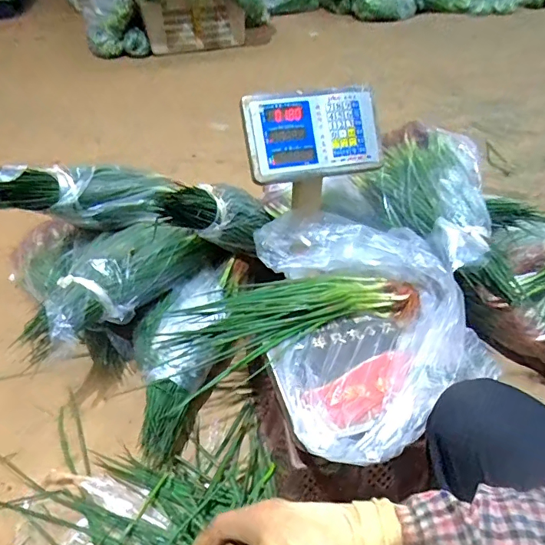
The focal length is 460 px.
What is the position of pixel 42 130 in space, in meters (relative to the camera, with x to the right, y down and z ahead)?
(-1.024, -0.631, 2.059)

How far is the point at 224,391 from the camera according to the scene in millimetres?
997

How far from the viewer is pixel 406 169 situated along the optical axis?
39.42 inches

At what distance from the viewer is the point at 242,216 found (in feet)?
3.423

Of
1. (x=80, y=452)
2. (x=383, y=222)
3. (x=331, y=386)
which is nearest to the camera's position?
(x=331, y=386)

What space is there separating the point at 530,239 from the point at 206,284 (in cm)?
71.5

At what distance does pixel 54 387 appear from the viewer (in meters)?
0.996

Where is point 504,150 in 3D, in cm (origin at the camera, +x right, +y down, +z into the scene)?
(93.8, -49.1, 186.7)

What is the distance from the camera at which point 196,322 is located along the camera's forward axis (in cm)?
85.1

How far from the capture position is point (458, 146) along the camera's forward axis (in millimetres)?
1027

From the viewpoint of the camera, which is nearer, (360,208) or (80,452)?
(80,452)

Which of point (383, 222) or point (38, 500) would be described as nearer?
point (38, 500)

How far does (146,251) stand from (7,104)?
1611 mm

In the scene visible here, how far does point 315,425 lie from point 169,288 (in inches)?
19.79

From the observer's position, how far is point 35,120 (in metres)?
2.070

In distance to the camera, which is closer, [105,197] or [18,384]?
[18,384]

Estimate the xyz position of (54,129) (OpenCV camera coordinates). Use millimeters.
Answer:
(-974, -641, 2070)

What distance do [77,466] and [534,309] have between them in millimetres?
943

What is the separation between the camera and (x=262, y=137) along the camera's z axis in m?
0.787

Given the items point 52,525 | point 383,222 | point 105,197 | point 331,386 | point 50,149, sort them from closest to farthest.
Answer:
point 331,386 → point 52,525 → point 383,222 → point 105,197 → point 50,149

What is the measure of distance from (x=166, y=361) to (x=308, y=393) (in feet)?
1.101

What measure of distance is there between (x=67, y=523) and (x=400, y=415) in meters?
0.584

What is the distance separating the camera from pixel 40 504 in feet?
2.619
